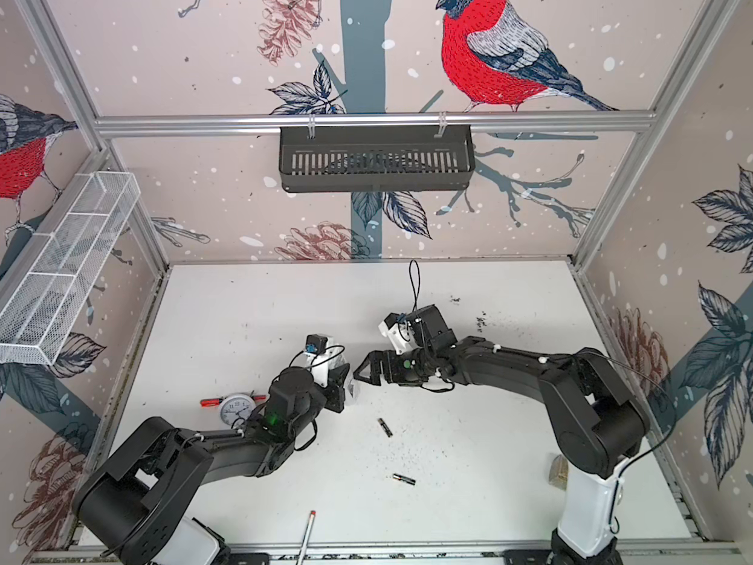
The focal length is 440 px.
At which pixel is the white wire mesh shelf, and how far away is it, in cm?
(78, 249), 84.4 cm
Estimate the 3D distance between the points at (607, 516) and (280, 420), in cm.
48.2
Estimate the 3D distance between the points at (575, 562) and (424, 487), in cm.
27.6
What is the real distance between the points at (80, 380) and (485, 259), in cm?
107.6
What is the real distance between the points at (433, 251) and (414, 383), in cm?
50.6
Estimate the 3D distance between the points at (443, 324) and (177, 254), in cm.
85.4
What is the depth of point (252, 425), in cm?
68.5
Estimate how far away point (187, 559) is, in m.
0.597
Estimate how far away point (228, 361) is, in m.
1.067
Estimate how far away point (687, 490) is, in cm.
88.2
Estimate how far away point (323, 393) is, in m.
0.791
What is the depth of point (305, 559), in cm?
77.5
